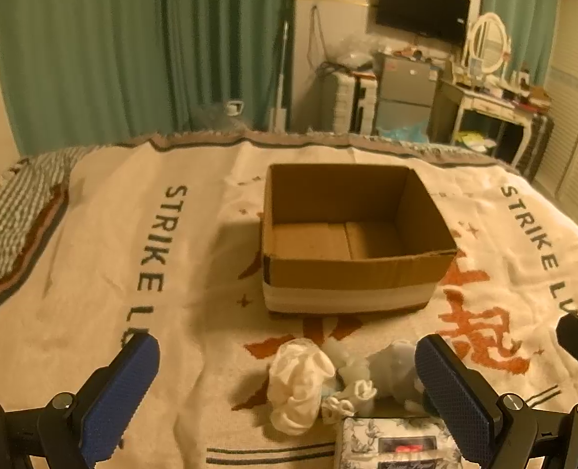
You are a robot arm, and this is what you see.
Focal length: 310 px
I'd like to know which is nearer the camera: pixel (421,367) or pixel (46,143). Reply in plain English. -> It looks like pixel (421,367) is nearer.
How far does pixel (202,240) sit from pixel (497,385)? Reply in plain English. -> roughly 45.5 centimeters
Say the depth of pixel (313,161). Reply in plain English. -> 61.3 centimeters.
